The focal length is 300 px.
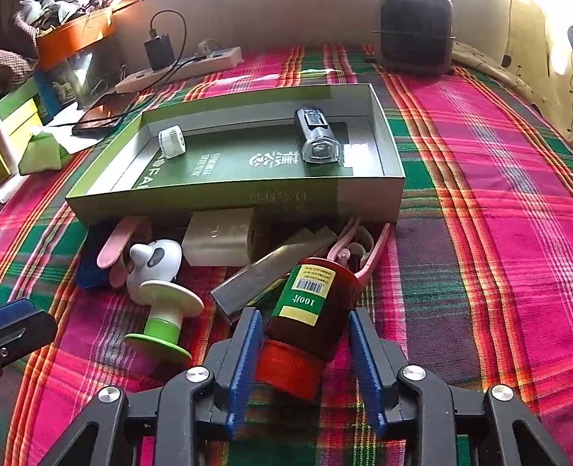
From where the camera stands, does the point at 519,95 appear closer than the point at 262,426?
No

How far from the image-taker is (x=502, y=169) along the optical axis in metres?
0.199

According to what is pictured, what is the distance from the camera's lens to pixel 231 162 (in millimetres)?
239

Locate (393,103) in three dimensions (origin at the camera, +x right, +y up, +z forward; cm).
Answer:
(11.5, 14.1, 29.1)

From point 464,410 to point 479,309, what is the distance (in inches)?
3.35

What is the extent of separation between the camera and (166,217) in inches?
7.37

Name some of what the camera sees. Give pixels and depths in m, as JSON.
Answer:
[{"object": "beige block", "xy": [218, 236], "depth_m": 0.160}, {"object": "black heater", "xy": [416, 33], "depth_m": 0.316}, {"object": "flat metal bar", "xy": [275, 265], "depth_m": 0.154}, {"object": "green box", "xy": [226, 202], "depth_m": 0.173}, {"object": "black bike light", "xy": [317, 141], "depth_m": 0.208}, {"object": "white cap", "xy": [170, 141], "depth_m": 0.243}]

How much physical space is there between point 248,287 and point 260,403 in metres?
0.057

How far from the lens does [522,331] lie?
113mm

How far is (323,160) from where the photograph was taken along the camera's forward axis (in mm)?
218

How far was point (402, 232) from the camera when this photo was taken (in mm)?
169

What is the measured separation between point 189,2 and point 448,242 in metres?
0.685

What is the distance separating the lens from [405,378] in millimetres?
71

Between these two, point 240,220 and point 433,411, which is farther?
point 240,220

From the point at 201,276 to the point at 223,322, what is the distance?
0.034m

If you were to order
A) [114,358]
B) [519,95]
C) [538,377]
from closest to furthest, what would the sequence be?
1. [538,377]
2. [114,358]
3. [519,95]

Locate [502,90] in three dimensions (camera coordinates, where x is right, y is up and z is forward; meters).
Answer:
(0.320, 0.218, 0.328)

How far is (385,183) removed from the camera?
0.154m
